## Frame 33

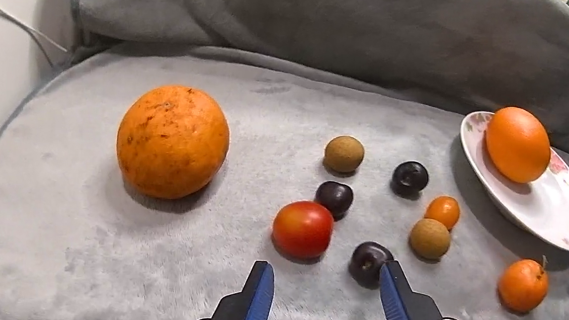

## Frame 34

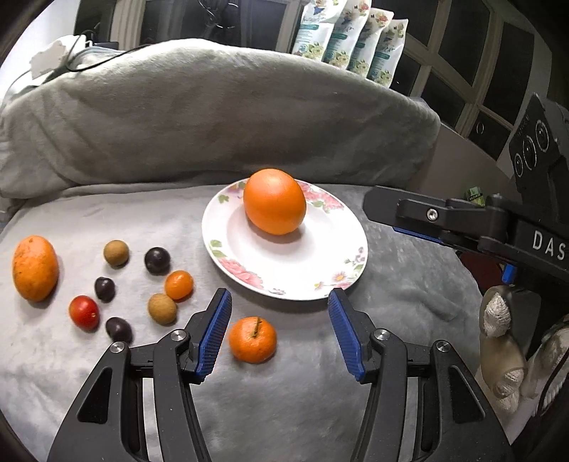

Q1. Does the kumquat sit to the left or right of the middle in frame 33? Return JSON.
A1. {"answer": "right"}

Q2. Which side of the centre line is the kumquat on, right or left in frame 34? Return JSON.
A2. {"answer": "left"}

